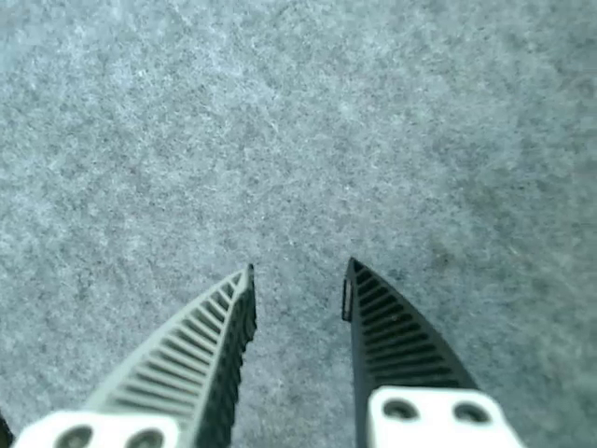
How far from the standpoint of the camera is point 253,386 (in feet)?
0.47

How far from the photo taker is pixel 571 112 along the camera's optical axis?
0.442 feet

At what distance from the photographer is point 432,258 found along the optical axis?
0.14 m

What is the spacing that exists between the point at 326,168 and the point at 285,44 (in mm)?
42

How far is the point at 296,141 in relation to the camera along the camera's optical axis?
0.14 m

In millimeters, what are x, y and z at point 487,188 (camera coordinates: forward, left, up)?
(136, -63, 10)

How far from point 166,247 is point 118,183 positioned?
0.086 ft

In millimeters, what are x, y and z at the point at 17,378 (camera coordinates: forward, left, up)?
(147, 94, -55)

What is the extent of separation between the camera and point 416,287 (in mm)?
139

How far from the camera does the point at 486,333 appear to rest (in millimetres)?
141

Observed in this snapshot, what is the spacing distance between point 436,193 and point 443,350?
61 millimetres

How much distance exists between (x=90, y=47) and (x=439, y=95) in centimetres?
11.3

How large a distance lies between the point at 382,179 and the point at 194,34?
0.08 m

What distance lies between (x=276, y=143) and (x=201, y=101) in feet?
0.09

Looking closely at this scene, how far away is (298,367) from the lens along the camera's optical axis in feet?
0.47

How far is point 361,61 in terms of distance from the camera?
13.5 centimetres

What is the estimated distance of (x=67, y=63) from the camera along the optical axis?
138 millimetres

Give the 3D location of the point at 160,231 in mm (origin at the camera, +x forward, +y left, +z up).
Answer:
(140, 43, -4)
